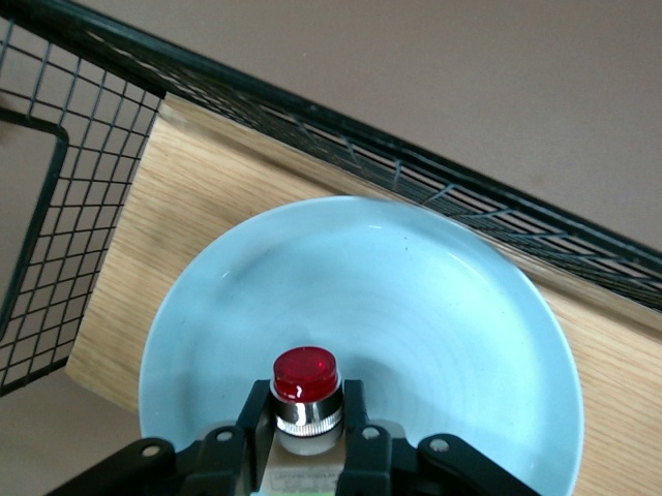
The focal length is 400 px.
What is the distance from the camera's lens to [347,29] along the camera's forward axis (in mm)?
323

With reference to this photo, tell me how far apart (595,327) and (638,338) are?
0.71 inches

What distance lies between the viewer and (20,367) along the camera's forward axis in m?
0.398

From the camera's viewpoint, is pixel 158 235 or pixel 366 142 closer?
pixel 366 142

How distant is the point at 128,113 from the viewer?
35.5 centimetres

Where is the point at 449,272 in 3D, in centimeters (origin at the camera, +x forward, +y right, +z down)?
(17.2, 4.9, 0.9)

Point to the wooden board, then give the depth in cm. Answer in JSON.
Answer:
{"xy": [207, 197], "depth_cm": 18.6}

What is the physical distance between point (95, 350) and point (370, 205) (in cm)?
15.7

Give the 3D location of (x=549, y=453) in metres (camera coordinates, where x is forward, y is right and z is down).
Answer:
(0.167, 0.091, 0.084)

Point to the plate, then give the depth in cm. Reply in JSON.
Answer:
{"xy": [414, 300], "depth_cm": 17.7}

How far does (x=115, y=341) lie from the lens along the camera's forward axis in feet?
0.653

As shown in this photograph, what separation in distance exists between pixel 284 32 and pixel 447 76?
0.453 feet

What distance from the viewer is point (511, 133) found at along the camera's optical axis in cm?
31.5

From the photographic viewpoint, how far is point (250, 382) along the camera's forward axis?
18.8 cm

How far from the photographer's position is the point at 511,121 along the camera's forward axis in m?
0.314

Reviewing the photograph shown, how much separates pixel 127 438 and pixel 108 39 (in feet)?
1.305

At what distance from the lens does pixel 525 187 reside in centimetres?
31.7

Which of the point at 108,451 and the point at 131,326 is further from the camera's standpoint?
the point at 108,451

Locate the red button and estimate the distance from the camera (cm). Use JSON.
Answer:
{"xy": [306, 374], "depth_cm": 13.5}

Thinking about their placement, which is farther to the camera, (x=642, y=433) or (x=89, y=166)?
(x=89, y=166)
